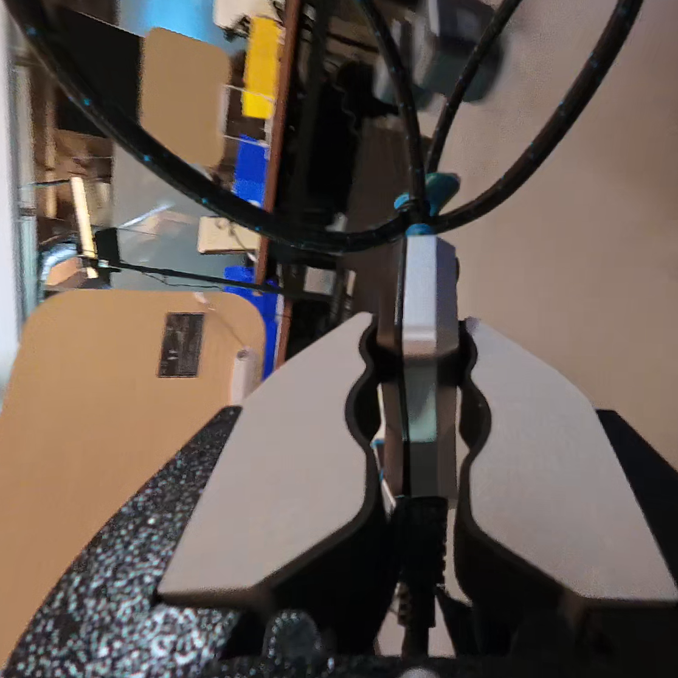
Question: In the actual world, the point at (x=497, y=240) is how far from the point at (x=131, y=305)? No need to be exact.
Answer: 38 cm

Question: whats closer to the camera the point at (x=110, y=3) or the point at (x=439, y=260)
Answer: The point at (x=439, y=260)

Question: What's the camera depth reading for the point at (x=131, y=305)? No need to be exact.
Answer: 54 cm

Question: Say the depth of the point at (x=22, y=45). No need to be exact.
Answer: 349 cm

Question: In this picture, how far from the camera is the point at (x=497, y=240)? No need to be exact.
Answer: 35 cm

